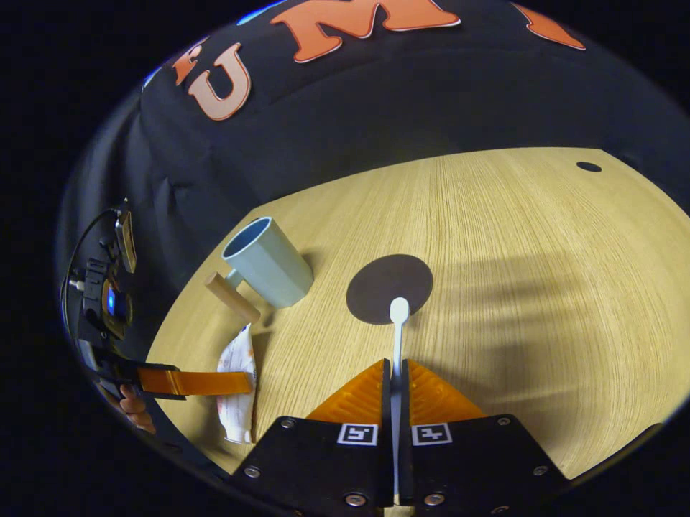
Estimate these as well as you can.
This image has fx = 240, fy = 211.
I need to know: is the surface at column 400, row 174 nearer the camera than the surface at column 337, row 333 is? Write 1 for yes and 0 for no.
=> 0
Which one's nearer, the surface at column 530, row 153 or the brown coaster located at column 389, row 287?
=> the brown coaster located at column 389, row 287
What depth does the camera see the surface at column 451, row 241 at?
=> 23.0 centimetres
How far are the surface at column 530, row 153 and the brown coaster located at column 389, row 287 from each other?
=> 42.8 centimetres
